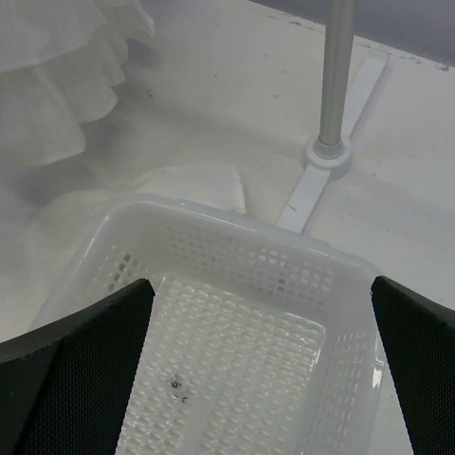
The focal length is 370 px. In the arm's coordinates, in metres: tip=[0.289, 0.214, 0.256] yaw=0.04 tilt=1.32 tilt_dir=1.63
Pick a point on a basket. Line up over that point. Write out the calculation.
Basket: at (261, 362)
Going straight down, the gripper lands at: (282, 356)
Gap right in the image ≈ -0.021 m
Gap up in the image ≈ -0.005 m
Image right, in the arm's axes = (cos(yaw), sin(yaw)) = (cos(0.04), sin(0.04)) = (0.999, 0.040)
Image up, in the arm's axes = (-sin(yaw), cos(yaw)) = (-0.040, 0.999)
Move = gap right × image right + gap up × image up = -0.021 × (0.999, 0.040) + (-0.005) × (-0.040, 0.999) = (-0.021, -0.006) m
Target = tip + move = (0.289, 0.214) + (-0.021, -0.006) = (0.268, 0.208) m
Distance to move = √((-0.021)² + (-0.006)²) = 0.022 m
Lined up already (within 0.02 m)? 0.022 ≥ 0.02, so no
